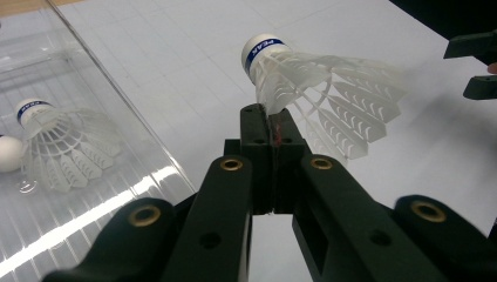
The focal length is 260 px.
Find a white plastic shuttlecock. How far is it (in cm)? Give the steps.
Pixel: (72, 140)
Endpoints: (55, 190), (72, 109)
Size in pixels = √((72 - 55)² + (190 - 109)²) = 83 px
Real size ≈ 6.4 cm
Distance from the camera = focal length · real size / size in pixels = 260 · 6.4 / 83 = 20.0 cm
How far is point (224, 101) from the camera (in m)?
0.28
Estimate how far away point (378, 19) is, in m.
0.44
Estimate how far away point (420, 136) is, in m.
0.32
